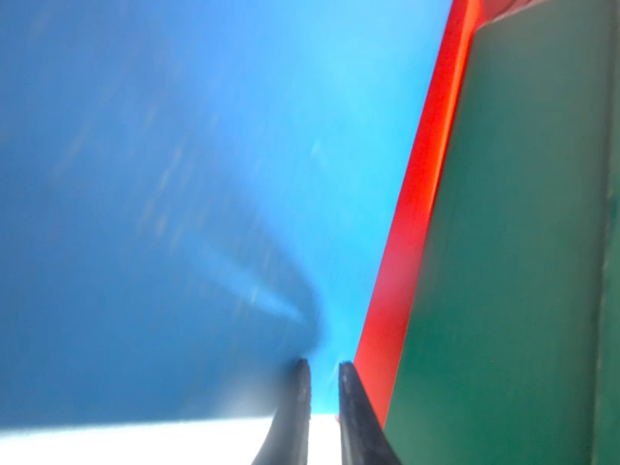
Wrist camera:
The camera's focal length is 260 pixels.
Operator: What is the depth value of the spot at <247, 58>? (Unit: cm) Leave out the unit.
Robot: 6.8
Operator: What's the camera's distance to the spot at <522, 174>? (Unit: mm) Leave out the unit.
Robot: 116
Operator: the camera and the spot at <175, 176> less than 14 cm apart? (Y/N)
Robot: Y.
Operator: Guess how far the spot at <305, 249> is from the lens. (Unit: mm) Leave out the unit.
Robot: 95
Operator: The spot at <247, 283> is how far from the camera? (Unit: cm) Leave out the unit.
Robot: 8.1
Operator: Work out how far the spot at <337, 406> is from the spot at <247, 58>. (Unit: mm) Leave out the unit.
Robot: 132
